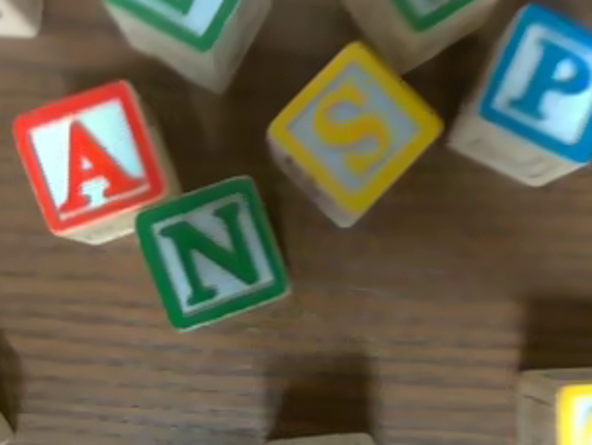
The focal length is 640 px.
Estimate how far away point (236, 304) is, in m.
0.146
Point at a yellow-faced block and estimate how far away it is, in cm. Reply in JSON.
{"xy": [357, 128], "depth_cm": 14.7}
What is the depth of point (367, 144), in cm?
14.7
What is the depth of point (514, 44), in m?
0.148
